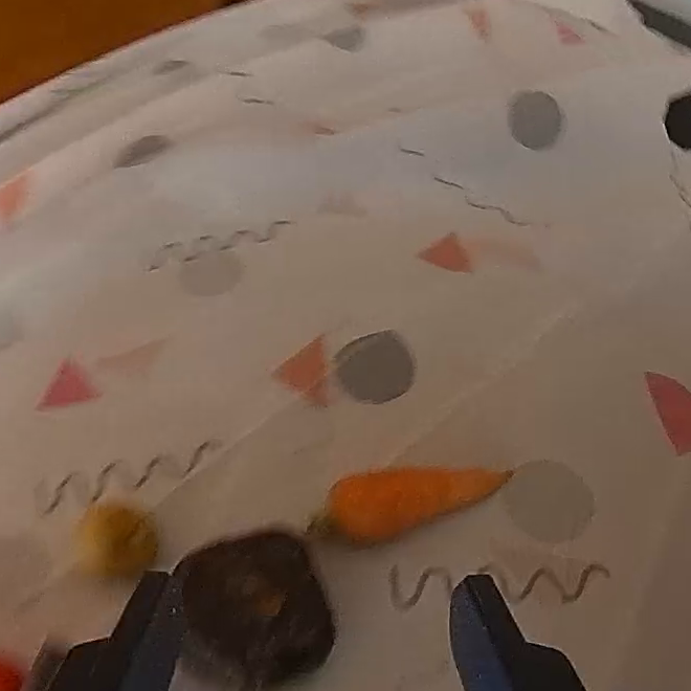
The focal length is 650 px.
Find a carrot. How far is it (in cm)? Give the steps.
Position in the image: (407, 502)
Edge pixels: (407, 466), (419, 529)
Apparent span = sqrt((419 - 407)^2 + (529 - 466)^2) = 64 px
True span ≈ 2.0 cm
Distance = focal length * true span / apparent span = 650 * 2.0 / 64 = 20.3 cm
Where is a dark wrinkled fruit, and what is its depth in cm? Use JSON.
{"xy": [253, 620], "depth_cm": 16.8}
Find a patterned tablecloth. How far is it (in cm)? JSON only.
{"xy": [422, 336], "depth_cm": 24.8}
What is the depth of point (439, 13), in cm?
34.8
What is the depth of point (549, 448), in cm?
21.7
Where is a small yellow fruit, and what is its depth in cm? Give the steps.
Position in the image: (111, 539)
Edge pixels: (117, 499), (117, 582)
Apparent span = 582 - 499 = 83 px
True span ≈ 2.6 cm
Distance = focal length * true span / apparent span = 650 * 2.6 / 83 = 20.4 cm
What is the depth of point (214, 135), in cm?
30.4
